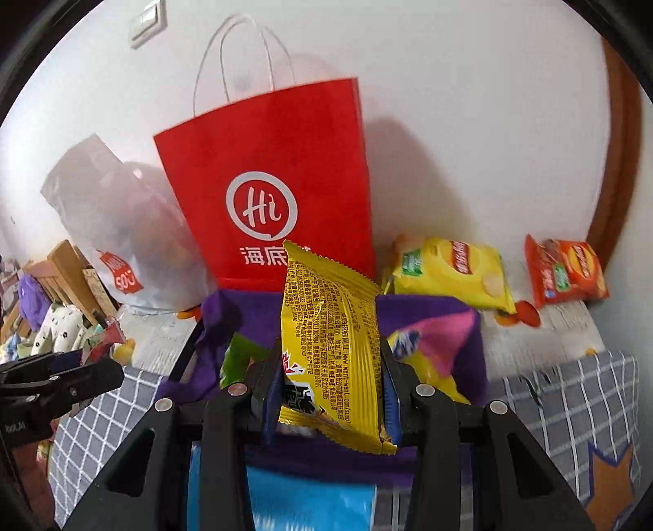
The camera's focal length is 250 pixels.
### Of the two, the spot at pixel [446, 346] and the spot at pixel [466, 250], which is closest to the camera?
The spot at pixel [446, 346]

### Next: depth of the spot at pixel [399, 479] minus depth of the spot at pixel [377, 382].
5.7 cm

### Please report the distance between the lens and the spot at pixel [427, 473].
4.2 cm

